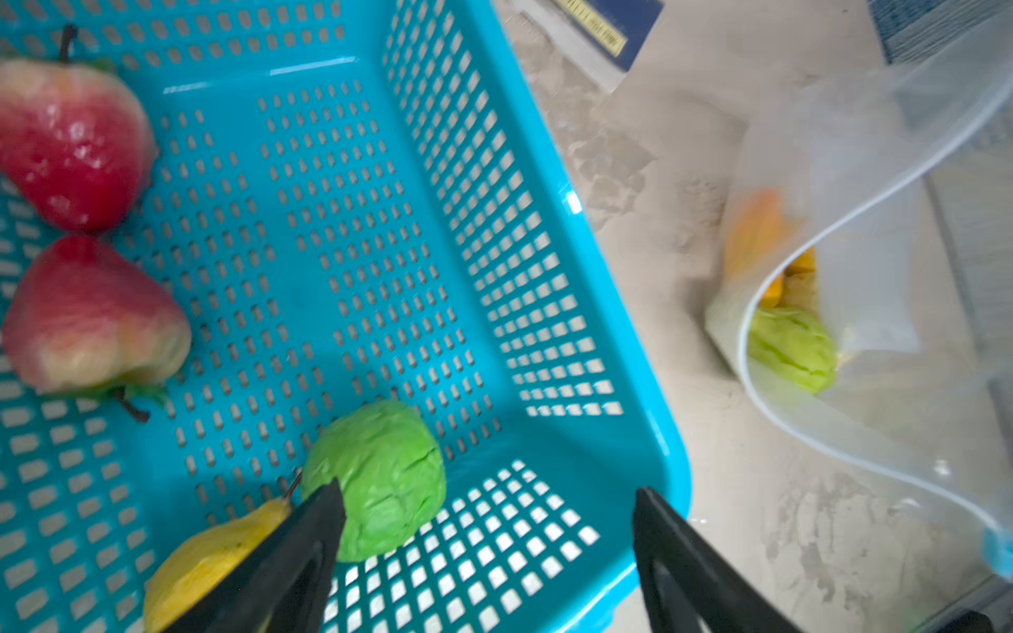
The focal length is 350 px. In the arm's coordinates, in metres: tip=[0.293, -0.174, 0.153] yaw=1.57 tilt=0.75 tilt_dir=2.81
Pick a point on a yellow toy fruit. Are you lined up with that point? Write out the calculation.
Yellow toy fruit: pixel (209, 553)
Spot straight below the gripper: (432, 458)
Error right in the picture ≈ -0.094 m
Error up in the picture ≈ -0.034 m
Picture right, in the arm's axes = (cos(yaw), sin(yaw)) = (cos(1.57), sin(1.57)) = (0.001, 1.000)
Picture up, in the arm's axes = (-sin(yaw), cos(yaw)) = (-1.000, 0.001)
Move = error right * picture right + error up * picture up = -0.094 * (0.001, 1.000) + (-0.034) * (-1.000, 0.001) = (0.034, -0.094) m
Target = tip + move = (0.293, -0.174) + (0.034, -0.094) = (0.327, -0.268) m
Length of the move = sqrt(0.034^2 + (-0.094)^2) = 0.100 m
Lined up (within 0.02 m)? 0.100 >= 0.02, so no
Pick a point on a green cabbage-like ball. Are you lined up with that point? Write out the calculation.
Green cabbage-like ball: pixel (384, 476)
Spot straight below the gripper: (432, 458)
Error right in the picture ≈ -0.023 m
Error up in the picture ≈ -0.005 m
Picture right, in the arm's axes = (cos(yaw), sin(yaw)) = (cos(1.57), sin(1.57)) = (0.001, 1.000)
Picture up, in the arm's axes = (-sin(yaw), cos(yaw)) = (-1.000, 0.001)
Move = error right * picture right + error up * picture up = -0.023 * (0.001, 1.000) + (-0.005) * (-1.000, 0.001) = (0.005, -0.023) m
Target = tip + move = (0.293, -0.174) + (0.005, -0.023) = (0.298, -0.197) m
Length of the move = sqrt(0.005^2 + (-0.023)^2) = 0.024 m
Lined up (within 0.02 m)? 0.024 >= 0.02, so no
